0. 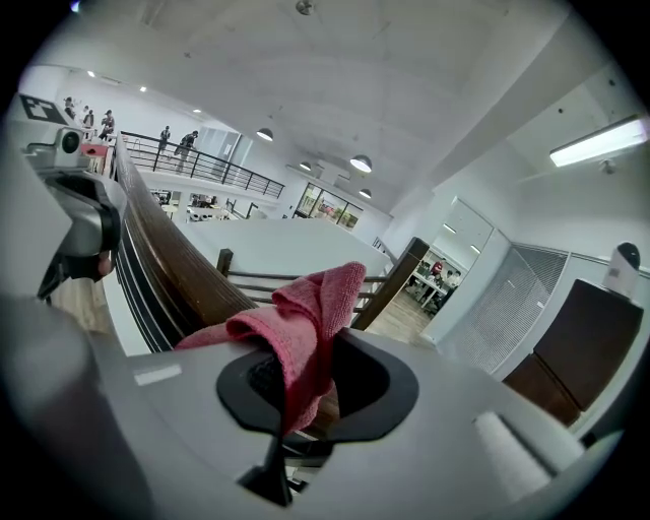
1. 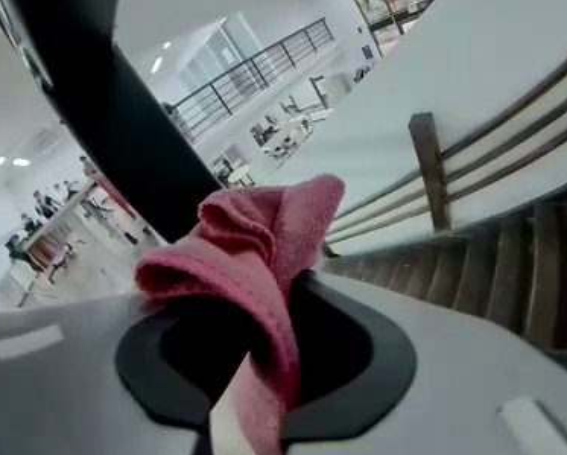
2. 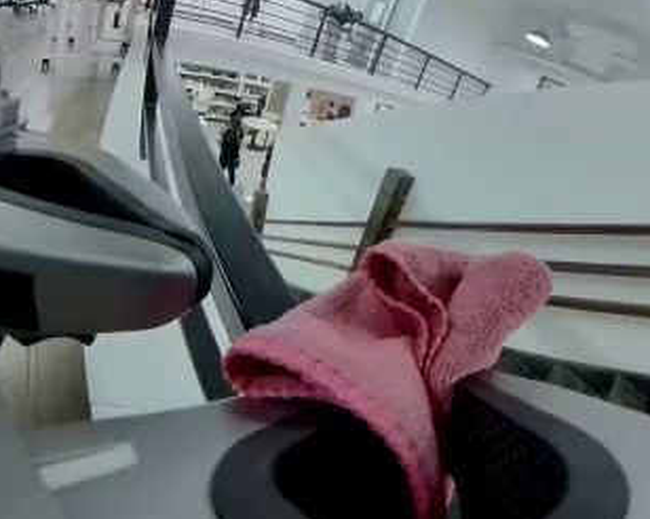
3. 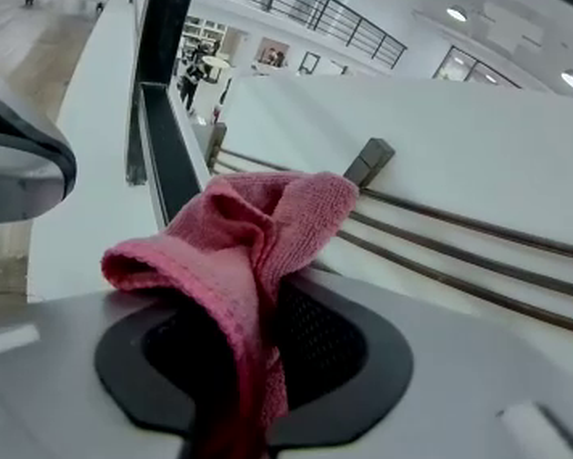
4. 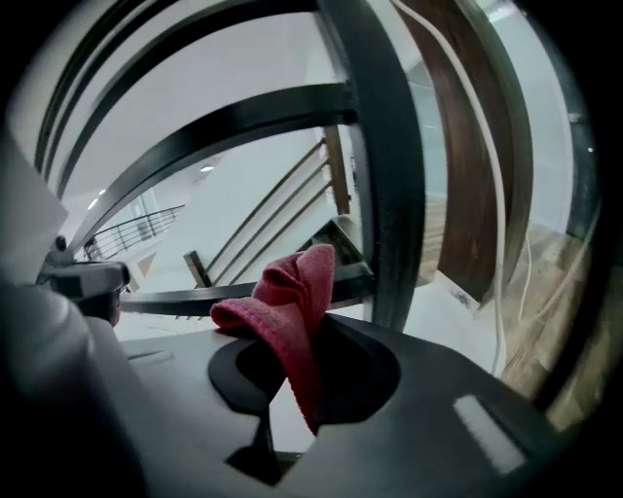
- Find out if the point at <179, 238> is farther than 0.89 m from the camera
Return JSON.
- {"estimate": true}
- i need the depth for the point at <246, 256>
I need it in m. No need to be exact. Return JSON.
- {"estimate_m": 1.7}
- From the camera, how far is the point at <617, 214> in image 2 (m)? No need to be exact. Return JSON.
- {"estimate_m": 0.9}
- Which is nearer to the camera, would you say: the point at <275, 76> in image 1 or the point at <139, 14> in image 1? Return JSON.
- {"estimate": "point at <139, 14> in image 1"}
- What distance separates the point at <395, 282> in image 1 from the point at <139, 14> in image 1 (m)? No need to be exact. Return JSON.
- {"estimate_m": 5.1}
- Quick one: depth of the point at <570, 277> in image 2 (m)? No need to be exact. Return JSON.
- {"estimate_m": 1.1}
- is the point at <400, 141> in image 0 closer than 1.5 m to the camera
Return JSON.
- {"estimate": false}
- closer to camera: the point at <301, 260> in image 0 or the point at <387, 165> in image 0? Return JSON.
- {"estimate": "point at <301, 260> in image 0"}
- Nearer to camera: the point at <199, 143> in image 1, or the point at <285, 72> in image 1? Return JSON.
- {"estimate": "point at <199, 143> in image 1"}
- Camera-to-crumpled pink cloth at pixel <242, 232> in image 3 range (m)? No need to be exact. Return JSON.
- {"estimate_m": 0.1}
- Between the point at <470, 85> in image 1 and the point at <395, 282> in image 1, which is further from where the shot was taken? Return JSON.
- {"estimate": "point at <395, 282> in image 1"}
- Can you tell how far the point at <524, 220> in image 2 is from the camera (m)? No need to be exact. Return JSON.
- {"estimate_m": 1.3}
